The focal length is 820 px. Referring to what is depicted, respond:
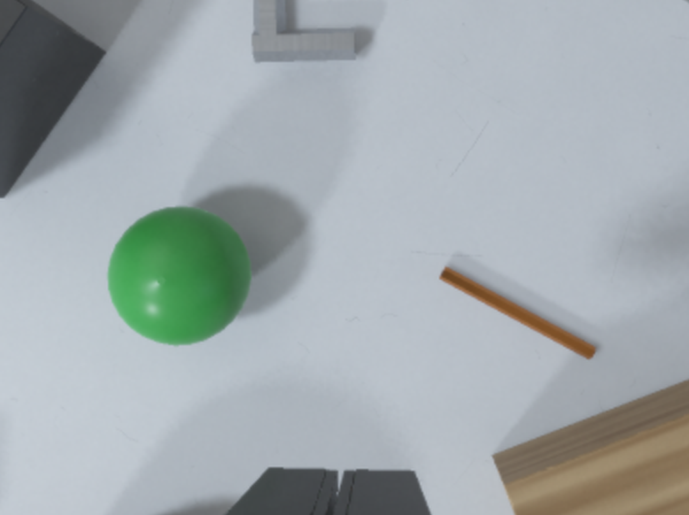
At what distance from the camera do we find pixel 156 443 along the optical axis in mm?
262

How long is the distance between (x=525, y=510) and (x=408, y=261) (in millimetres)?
80

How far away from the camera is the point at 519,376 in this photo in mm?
254

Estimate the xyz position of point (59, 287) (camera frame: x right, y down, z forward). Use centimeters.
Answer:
(-8.8, 0.9, 26.1)

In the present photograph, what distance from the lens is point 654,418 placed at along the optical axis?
9.06 inches

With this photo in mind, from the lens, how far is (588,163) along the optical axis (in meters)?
0.25

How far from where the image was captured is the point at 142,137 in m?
0.26

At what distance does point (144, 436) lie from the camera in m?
0.26

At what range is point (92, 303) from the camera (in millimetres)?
261

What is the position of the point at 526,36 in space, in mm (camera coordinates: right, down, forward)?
(57, -69, 248)

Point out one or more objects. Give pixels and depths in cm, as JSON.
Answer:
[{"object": "block", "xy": [668, 489], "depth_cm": 22.5}, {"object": "ball", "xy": [179, 275], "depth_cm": 21.9}]

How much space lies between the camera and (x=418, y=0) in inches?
9.84
